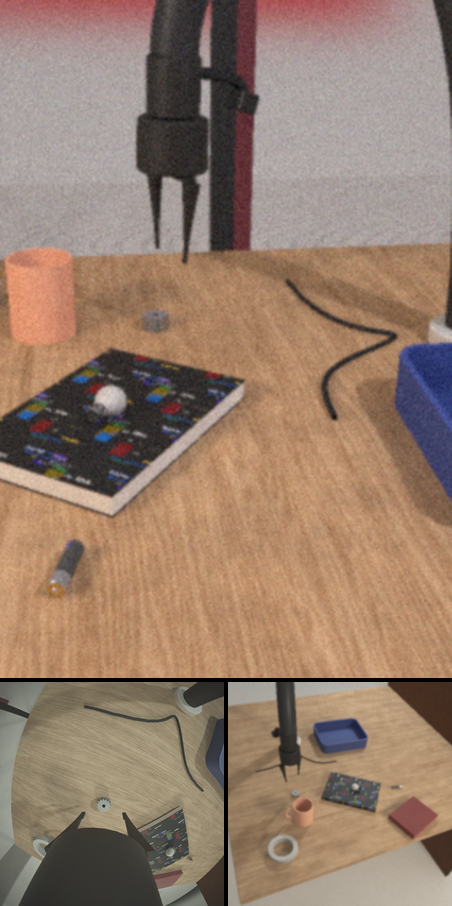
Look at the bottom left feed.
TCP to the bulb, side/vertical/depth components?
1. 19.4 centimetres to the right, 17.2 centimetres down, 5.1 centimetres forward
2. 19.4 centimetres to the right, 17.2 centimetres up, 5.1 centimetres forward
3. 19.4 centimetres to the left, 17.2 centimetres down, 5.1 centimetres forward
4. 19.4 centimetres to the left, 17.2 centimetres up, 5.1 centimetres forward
1.
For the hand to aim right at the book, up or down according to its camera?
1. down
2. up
1.
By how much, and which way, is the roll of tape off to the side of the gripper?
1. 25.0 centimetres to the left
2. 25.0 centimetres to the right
1.
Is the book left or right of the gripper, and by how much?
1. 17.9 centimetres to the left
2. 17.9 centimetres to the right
2.
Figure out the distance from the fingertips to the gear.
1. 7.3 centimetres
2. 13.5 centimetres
1.
